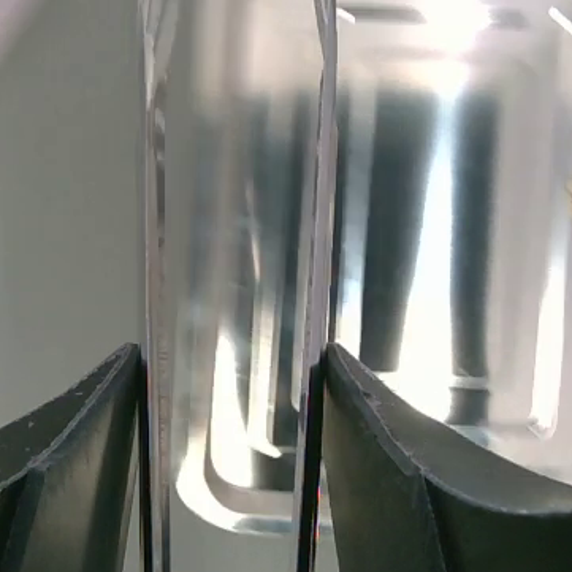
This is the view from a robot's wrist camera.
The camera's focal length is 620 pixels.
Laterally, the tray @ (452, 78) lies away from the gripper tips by 11.3 cm right.
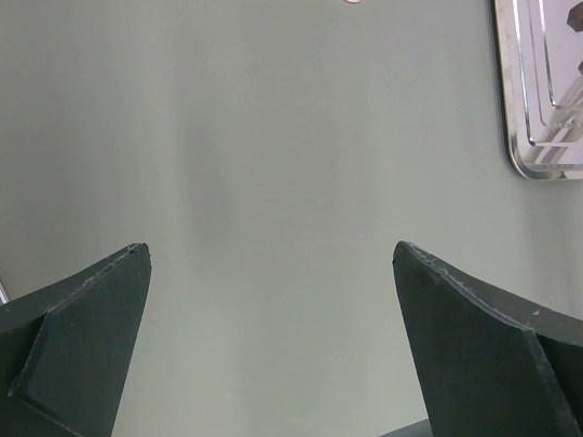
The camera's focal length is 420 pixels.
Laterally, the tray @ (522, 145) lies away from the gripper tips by 27.9 cm right.
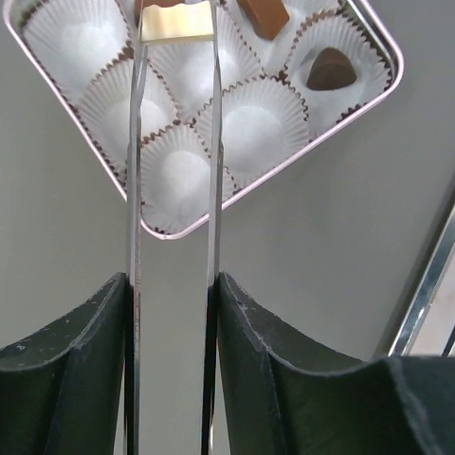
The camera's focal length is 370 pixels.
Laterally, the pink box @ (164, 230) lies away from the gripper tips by 0.7 cm left.
